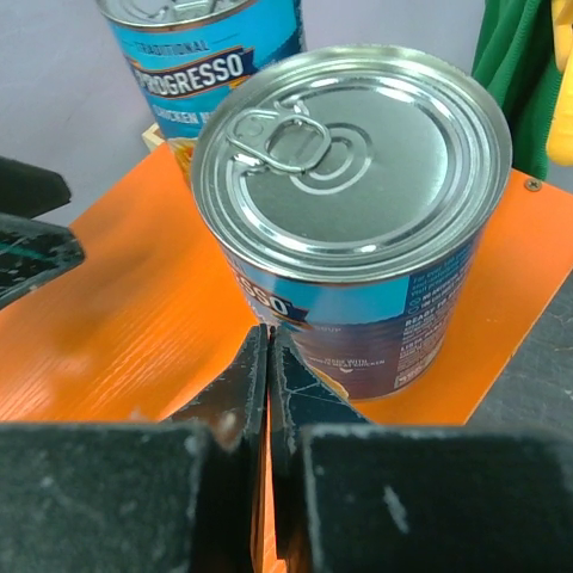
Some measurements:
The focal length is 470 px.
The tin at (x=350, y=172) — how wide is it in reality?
Roughly 81 millimeters.
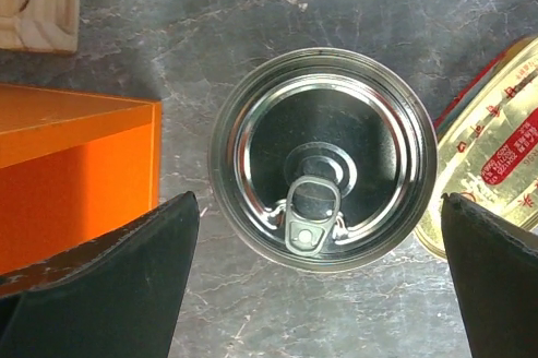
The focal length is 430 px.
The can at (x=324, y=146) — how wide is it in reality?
Roughly 85 millimeters.
